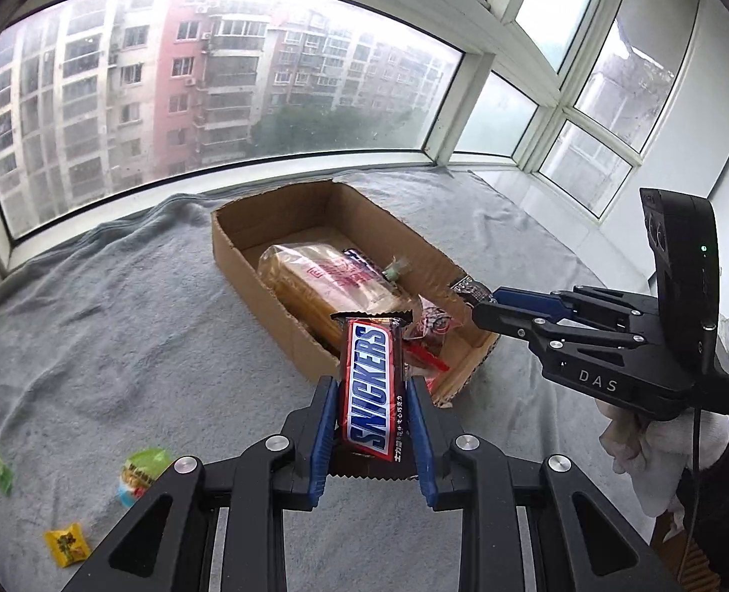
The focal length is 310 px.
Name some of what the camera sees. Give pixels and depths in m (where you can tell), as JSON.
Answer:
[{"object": "yellow candy", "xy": [68, 543]}, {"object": "green cup-like snack", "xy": [138, 473], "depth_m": 0.126}, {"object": "open cardboard box", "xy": [228, 239]}]

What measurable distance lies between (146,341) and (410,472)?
0.757 feet

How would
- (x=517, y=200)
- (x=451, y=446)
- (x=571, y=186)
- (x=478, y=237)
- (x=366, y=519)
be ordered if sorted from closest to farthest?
1. (x=451, y=446)
2. (x=366, y=519)
3. (x=478, y=237)
4. (x=517, y=200)
5. (x=571, y=186)

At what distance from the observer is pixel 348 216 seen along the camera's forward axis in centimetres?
35.8

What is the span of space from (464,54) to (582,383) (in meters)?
0.705

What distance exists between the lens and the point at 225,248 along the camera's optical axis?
0.785 ft

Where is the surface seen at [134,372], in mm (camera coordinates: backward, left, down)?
(-186, 181, 58)

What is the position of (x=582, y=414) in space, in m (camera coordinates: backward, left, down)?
(-0.281, -0.261, 0.140)

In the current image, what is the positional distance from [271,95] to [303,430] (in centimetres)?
43.9

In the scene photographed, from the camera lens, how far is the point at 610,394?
10.1 cm

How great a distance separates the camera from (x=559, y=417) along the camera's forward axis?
0.884ft

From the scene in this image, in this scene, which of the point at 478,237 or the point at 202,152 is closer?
the point at 202,152

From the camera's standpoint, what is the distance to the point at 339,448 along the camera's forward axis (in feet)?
0.325

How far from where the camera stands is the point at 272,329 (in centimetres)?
23.9

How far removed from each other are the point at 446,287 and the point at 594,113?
4.092 ft

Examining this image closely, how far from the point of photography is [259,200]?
28.9 centimetres

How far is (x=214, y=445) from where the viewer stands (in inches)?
6.94

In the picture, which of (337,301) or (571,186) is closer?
(337,301)
